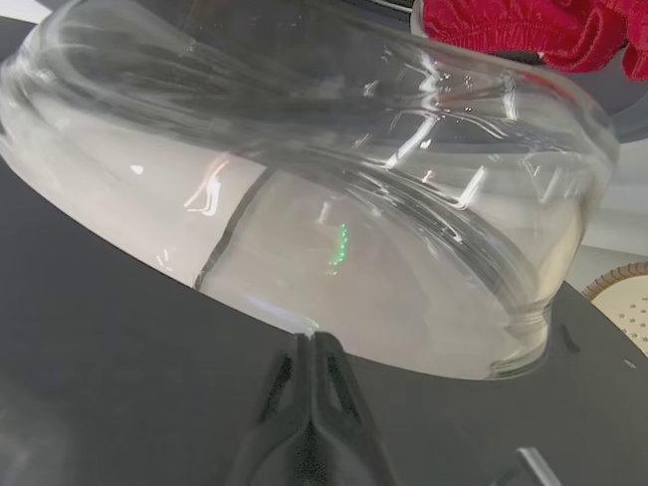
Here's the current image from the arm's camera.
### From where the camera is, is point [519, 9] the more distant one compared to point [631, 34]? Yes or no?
yes

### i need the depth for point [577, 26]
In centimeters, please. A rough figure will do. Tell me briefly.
About 28 cm.

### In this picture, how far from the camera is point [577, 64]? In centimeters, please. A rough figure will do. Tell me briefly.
That's 29 cm.

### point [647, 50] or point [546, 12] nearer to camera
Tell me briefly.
point [647, 50]

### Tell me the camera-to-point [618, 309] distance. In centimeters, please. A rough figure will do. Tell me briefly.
It's about 44 cm away.

